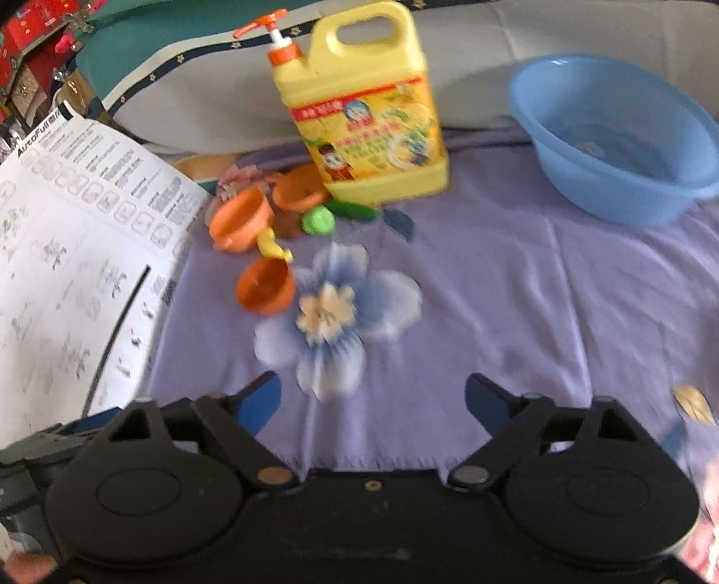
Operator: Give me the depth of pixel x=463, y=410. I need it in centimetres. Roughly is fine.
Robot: Its depth is about 24 cm.
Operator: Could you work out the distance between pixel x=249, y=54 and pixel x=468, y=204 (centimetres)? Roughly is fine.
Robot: Approximately 38 cm.
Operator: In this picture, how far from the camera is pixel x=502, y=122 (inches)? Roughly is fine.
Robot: I'd say 15 in.
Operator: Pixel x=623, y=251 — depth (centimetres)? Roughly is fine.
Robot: It's about 26 cm away.
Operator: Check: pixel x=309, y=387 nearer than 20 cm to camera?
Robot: No.
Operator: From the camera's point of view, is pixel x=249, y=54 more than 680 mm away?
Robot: No.
